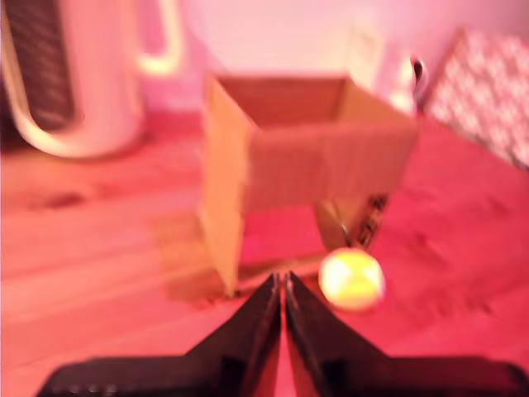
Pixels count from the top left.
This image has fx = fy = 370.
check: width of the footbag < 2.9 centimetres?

no

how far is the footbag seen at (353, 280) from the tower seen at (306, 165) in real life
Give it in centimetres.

12.5 centimetres

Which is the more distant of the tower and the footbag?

the footbag

